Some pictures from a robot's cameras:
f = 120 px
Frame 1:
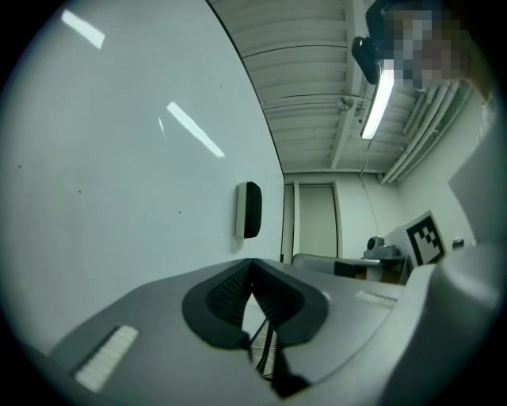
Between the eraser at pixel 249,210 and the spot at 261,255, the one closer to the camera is the eraser at pixel 249,210.
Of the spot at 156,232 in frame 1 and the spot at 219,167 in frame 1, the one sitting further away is the spot at 219,167 in frame 1.
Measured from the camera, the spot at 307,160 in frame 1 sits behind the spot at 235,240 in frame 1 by 70 inches.
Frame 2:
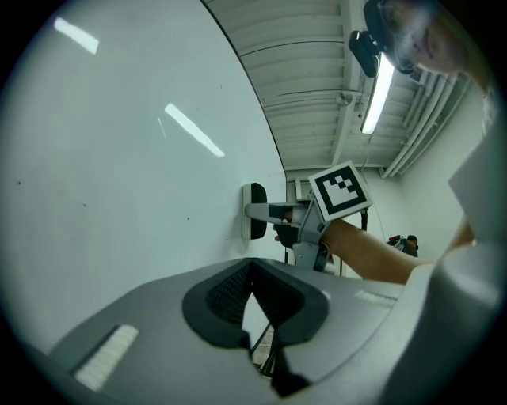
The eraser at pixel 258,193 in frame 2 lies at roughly 9 inches from the camera.
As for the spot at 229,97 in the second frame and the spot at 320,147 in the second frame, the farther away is the spot at 320,147 in the second frame.
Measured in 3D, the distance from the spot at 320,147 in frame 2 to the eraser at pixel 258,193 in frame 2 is 81 inches.
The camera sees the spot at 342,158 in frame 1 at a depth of 69 inches.
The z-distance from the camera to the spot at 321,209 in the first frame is 74 inches.
